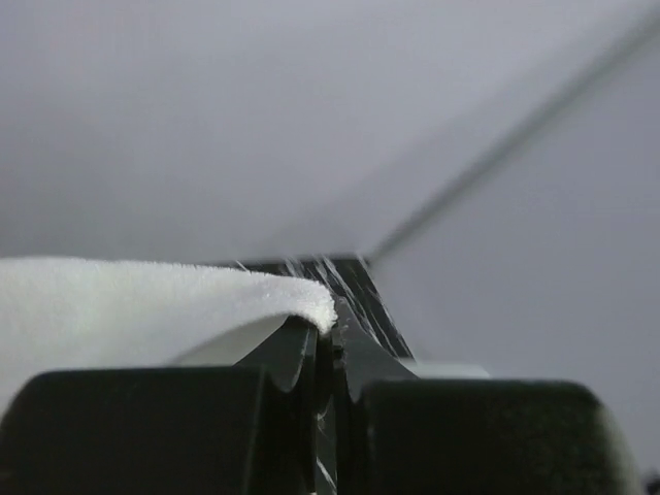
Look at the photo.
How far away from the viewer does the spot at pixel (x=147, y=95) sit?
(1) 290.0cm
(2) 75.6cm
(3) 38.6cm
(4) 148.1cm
(3)
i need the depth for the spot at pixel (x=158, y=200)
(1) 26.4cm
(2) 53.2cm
(2)
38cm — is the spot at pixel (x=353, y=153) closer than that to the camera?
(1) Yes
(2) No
(2)
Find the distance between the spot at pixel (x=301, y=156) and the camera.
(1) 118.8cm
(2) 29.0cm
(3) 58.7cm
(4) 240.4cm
(3)
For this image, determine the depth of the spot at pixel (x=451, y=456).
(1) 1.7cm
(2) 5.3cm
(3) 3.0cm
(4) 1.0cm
(3)
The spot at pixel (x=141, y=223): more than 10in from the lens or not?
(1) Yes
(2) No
(1)
